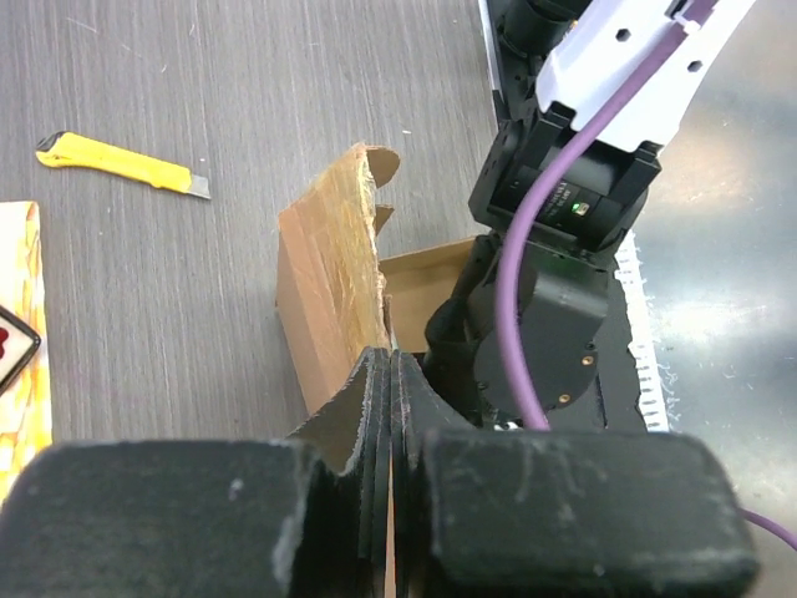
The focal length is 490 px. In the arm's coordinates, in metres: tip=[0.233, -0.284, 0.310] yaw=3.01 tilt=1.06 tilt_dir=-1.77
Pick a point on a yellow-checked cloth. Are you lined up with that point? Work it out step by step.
Yellow-checked cloth: at (26, 416)
Spot straight below the gripper: (349, 381)
Offset right in the image ≈ -0.255 m
Offset up in the image ≈ -0.030 m
Image right, in the arm's axes = (cos(yaw), sin(yaw)) = (cos(3.01), sin(3.01)) = (-0.991, 0.131)
Image up, in the arm's axes = (-sin(yaw), cos(yaw)) = (-0.131, -0.991)
Move = offset right × image right + offset up × image up = -0.255 × (-0.991, 0.131) + (-0.030) × (-0.131, -0.991) = (0.257, -0.004) m
Target = tip + move = (0.233, -0.284) + (0.257, -0.004) = (0.490, -0.288) m
Length of the move = √(0.257² + (-0.004)²) = 0.257 m
Lined up (within 0.02 m)? 0.257 ≥ 0.02, so no
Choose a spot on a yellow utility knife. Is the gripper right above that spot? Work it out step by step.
Yellow utility knife: at (65, 148)
Spot straight below the gripper: (349, 381)
Offset right in the image ≈ -0.250 m
Offset up in the image ≈ 0.196 m
Image right, in the arm's axes = (cos(yaw), sin(yaw)) = (cos(3.01), sin(3.01)) = (-0.991, 0.131)
Image up, in the arm's axes = (-sin(yaw), cos(yaw)) = (-0.131, -0.991)
Move = offset right × image right + offset up × image up = -0.250 × (-0.991, 0.131) + 0.196 × (-0.131, -0.991) = (0.222, -0.227) m
Target = tip + move = (0.233, -0.284) + (0.222, -0.227) = (0.455, -0.511) m
Length of the move = √(0.222² + (-0.227)²) = 0.318 m
Lined up (within 0.02 m)? 0.318 ≥ 0.02, so no
